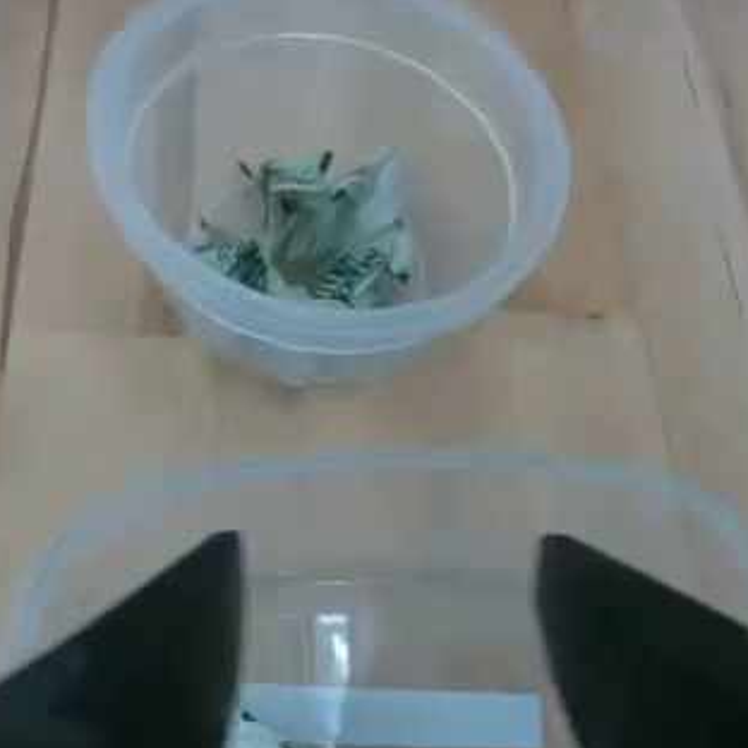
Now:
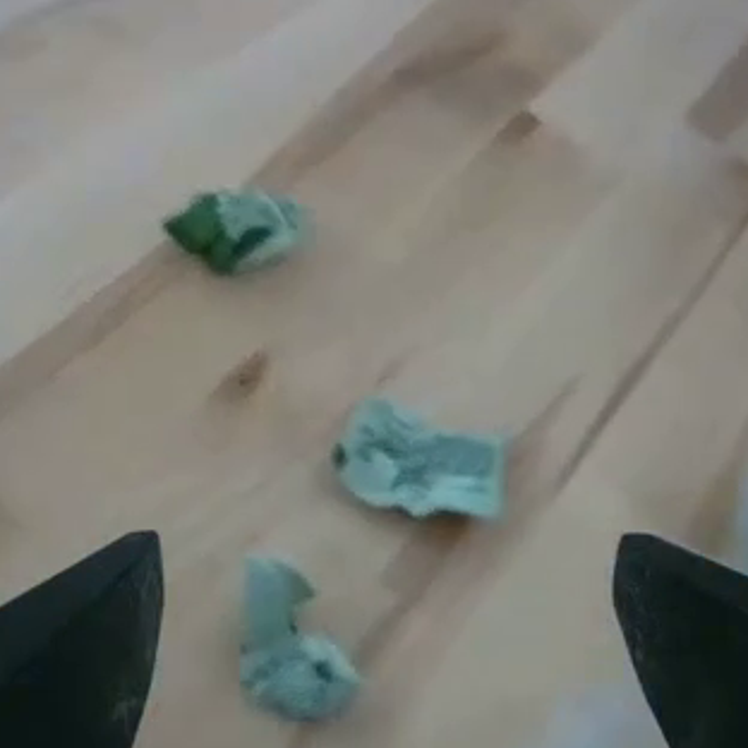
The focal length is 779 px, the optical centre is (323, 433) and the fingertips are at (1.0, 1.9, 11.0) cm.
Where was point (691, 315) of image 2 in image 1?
[45, 116]
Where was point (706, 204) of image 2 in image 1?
out of view
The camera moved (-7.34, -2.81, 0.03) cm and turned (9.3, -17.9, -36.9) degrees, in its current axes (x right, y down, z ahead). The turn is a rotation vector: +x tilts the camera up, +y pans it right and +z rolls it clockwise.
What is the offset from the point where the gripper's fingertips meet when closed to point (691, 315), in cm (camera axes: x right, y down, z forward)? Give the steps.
Match in image 1: (45, 116)
Lens distortion: small
With the camera's turn undone = (45, 116) rotated by (-9.3, 17.9, 36.9) degrees = (478, 233)
Shift in x = 478 - 691 = -213 px
Pixels from centre = 478 - 323 = 155 px
Depth = (focal length * move right - pixels from centre * move ahead) / shift = (779 * (-7.34) - 155 * 0.03) / (-213) = (-5717.86 - 4.65) / (-213) = -5722.51 / (-213) = 26.9 cm
Right of the camera = (x - centre x) * depth / focal length = (691 - 323) * 26.9 / 779 = 12.7 cm
Down from the camera = (y - centre y) * depth / focal length = (315 - 433) * 26.9 / 779 = -4.1 cm
Offset = (right, down, depth) - fingertips = (12.7, -4.1, 26.9) - (1.0, 1.9, 11.0) = (11.7, -6.0, 15.9) cm
If I closed now, would that point be between the fingertips? no
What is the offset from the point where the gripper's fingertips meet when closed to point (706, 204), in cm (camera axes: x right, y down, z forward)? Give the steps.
Match in image 1: out of view, so can't triangulate
Depth ~ 29.1 cm
Right of the camera = (x - centre x) * depth / focal length = (706 - 323) * 29.1 / 779 = 14.3 cm
Down from the camera = (y - centre y) * depth / focal length = (204 - 433) * 29.1 / 779 = -8.6 cm
Offset = (right, down, depth) - fingertips = (14.3, -8.6, 29.1) - (1.0, 1.9, 11.0) = (13.3, -10.5, 18.1) cm
If I closed now, would that point be between the fingertips? no
